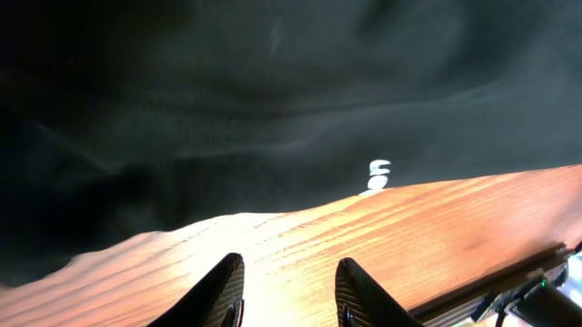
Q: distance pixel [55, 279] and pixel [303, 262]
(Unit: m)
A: Roughly 0.132 m
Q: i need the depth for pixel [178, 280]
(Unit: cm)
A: Roughly 15.6 cm
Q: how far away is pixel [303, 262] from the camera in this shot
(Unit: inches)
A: Roughly 7.8 in
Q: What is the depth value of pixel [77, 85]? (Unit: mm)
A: Roughly 91 mm
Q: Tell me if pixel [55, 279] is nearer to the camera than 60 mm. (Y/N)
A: N
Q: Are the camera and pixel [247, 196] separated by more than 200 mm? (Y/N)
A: N
